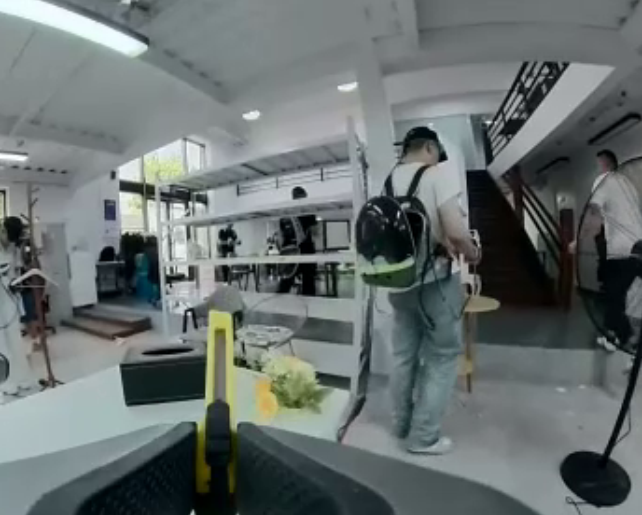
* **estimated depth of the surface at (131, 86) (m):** 2.330
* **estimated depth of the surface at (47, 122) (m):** 2.272
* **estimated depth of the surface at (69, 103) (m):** 2.149
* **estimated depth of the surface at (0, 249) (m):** 1.277
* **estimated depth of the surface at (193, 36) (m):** 1.908
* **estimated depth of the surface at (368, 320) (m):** 2.432
